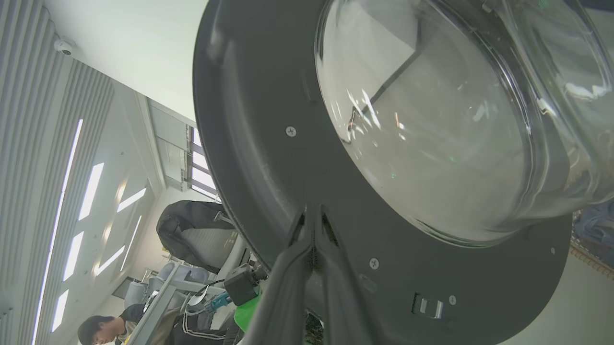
The spot at <239, 188> sits 13.0 cm from the camera.
The spot at <233, 90> appears at a camera distance of 14.6 cm.
The camera is separated from the spot at <229, 145> by 13.5 cm.
The spot at <241, 154> lies at roughly 13.7 cm from the camera.
From where the picture was taken, the spot at <254, 203> is about 13.3 cm away.
The z-distance from the camera to the spot at <224, 135> is 13.5 cm.
The spot at <229, 143> has a depth from the camera of 13.6 cm.
